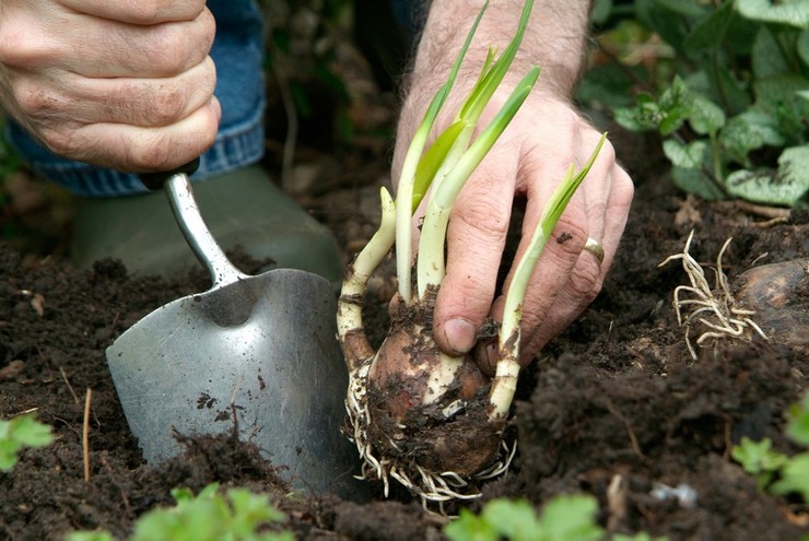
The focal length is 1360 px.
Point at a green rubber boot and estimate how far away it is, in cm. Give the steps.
Pixel: (224, 216)
Edge pixels: (75, 230), (327, 230)
Span in the image = 327 - 75 = 252 px
Real span ≈ 12.9 cm
Distance from the camera = focal length · real span / span in the image = 1360 · 12.9 / 252 = 69.6 cm
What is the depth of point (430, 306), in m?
0.491
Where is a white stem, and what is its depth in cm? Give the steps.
Pixel: (365, 268)
Edge pixels: (339, 336), (393, 200)
Span in the image = √((393 - 339)² + (336 - 200)²) = 146 px
Real span ≈ 5.5 cm
Distance from the camera = focal length · real span / span in the image = 1360 · 5.5 / 146 = 51.2 cm
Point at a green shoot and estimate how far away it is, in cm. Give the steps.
Pixel: (520, 286)
Edge pixels: (492, 418), (601, 136)
Span in the image = √((601 - 492)² + (418 - 136)²) = 302 px
Real span ≈ 10.5 cm
Distance from the camera = focal length · real span / span in the image = 1360 · 10.5 / 302 = 47.3 cm
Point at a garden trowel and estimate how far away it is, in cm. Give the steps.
Pixel: (241, 364)
Edge pixels: (142, 177), (352, 495)
Span in the image = √((352 - 142)² + (495 - 177)²) = 381 px
Real span ≈ 14.7 cm
Distance from the camera = focal length · real span / span in the image = 1360 · 14.7 / 381 = 52.5 cm
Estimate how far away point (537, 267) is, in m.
0.484
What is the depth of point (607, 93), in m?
0.723
